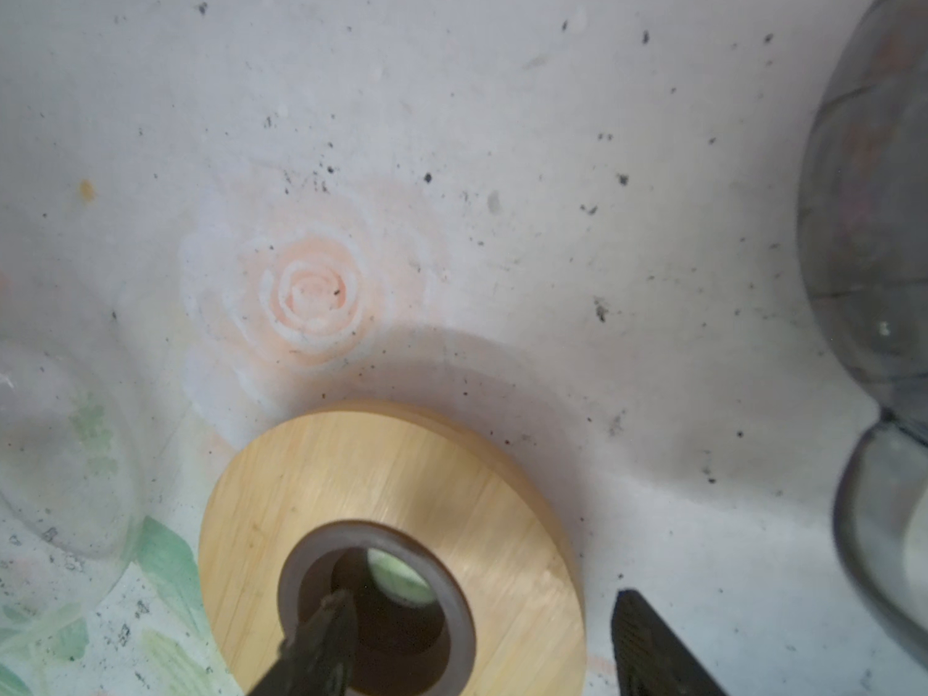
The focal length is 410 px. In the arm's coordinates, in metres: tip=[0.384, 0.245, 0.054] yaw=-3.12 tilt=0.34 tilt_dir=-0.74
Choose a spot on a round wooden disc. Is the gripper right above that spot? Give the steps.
Round wooden disc: pixel (374, 461)
Where the gripper would land: (491, 577)
Error right in the image ≈ -0.031 m
Error up in the image ≈ 0.027 m
Image right, in the arm's axes = (cos(yaw), sin(yaw)) = (cos(-3.12), sin(-3.12)) = (-1.000, -0.022)
Image up, in the arm's axes = (-sin(yaw), cos(yaw)) = (0.022, -1.000)
Move = error right × image right + error up × image up = -0.031 × (-1.000, -0.022) + 0.027 × (0.022, -1.000) = (0.032, -0.026) m
New position = tip + move = (0.384, 0.245) + (0.032, -0.026) = (0.416, 0.219) m
Length of the move = √(0.032² + (-0.026)²) = 0.041 m
Lined up (within 0.02 m)? 0.041 ≥ 0.02, so no
